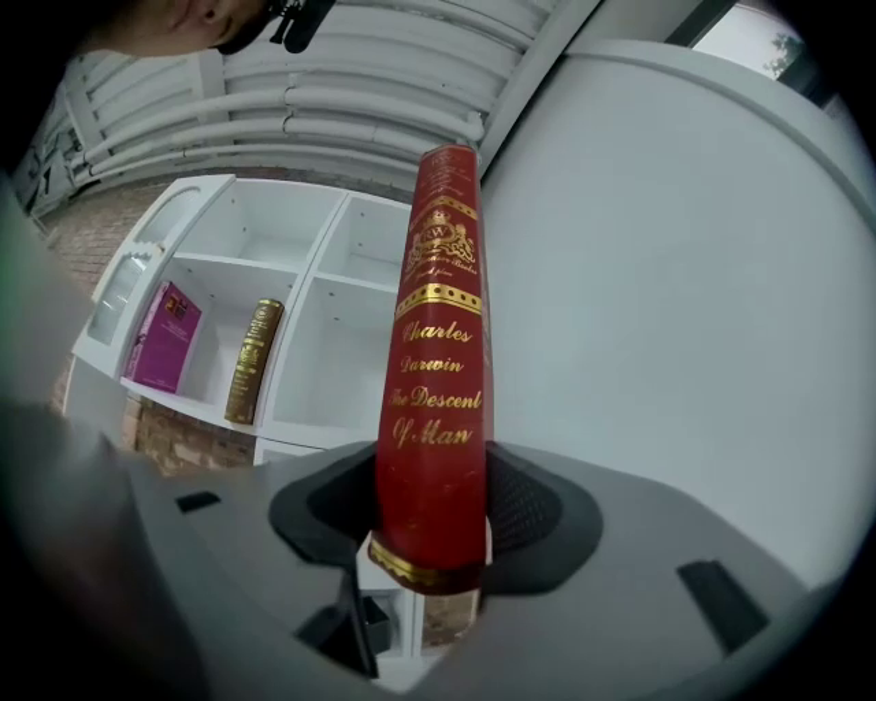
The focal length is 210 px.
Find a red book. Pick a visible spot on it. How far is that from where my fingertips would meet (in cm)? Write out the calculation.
Where the fingertips would meet: pixel (425, 442), depth ≈ 10.7 cm
Red book: pixel (435, 416), depth ≈ 7.2 cm
Ahead = object depth - fingertip depth = 7.2 - 10.7 = -3.5 cm
Right of the fingertips ≈ 0.6 cm
Down from the fingertips ≈ -2.7 cm
Straight-line distance = √(ahead² + right² + down²) = √((-3.5)² + 0.6² + (-2.7)²) = 4.5 cm
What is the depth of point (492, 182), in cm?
104.6
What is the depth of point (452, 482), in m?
0.07
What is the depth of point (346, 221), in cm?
52.5
